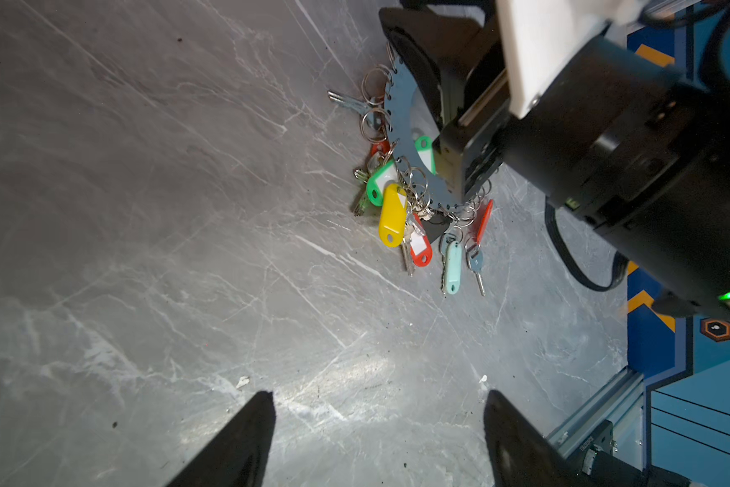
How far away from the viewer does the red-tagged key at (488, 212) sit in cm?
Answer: 29.6
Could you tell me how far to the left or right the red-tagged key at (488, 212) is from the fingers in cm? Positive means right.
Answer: +11.8
